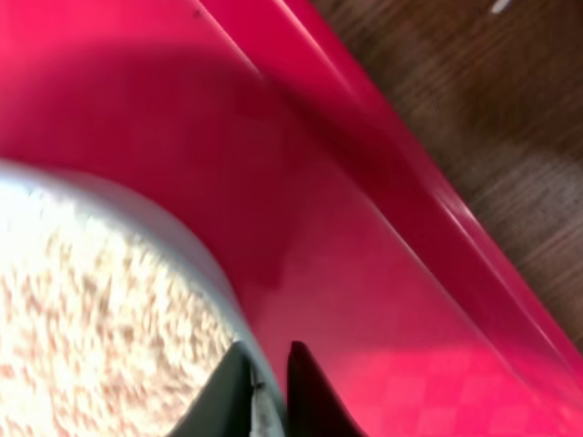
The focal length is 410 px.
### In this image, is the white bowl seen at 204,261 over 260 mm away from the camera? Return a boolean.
False

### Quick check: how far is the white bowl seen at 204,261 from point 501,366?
100 mm

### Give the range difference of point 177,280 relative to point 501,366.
-24 mm

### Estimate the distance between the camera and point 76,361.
111 mm

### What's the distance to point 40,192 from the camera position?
99 mm

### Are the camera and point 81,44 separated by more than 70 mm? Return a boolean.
True

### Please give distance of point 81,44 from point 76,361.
84 mm

